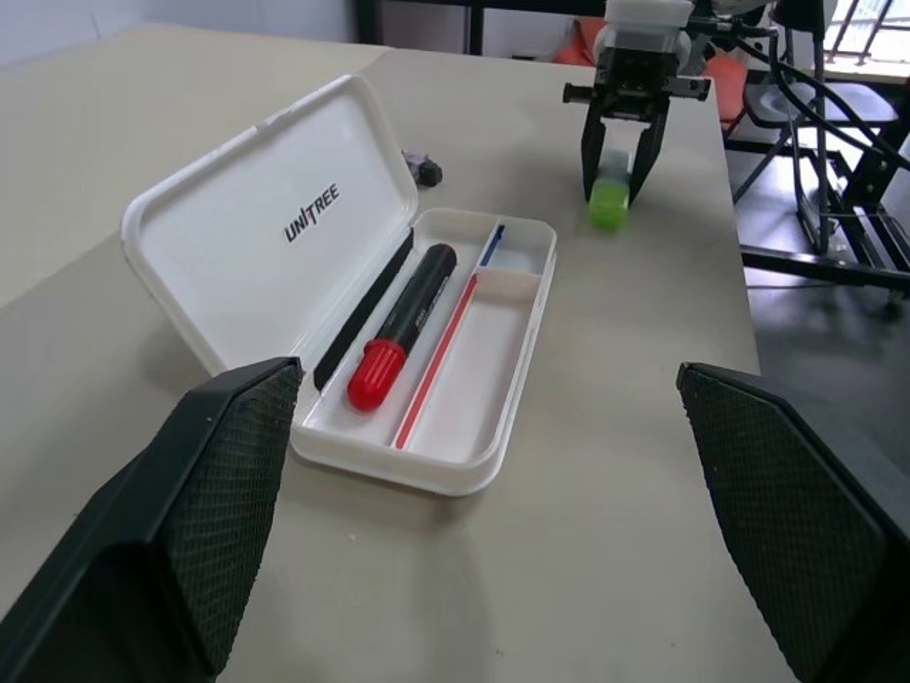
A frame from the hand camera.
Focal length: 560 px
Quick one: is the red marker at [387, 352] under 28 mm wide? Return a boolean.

True

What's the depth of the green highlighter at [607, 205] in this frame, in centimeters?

34 cm.

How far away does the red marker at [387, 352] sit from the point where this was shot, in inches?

9 in.

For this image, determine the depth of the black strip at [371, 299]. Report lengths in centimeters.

27 cm.

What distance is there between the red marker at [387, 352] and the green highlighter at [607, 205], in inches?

7 in.

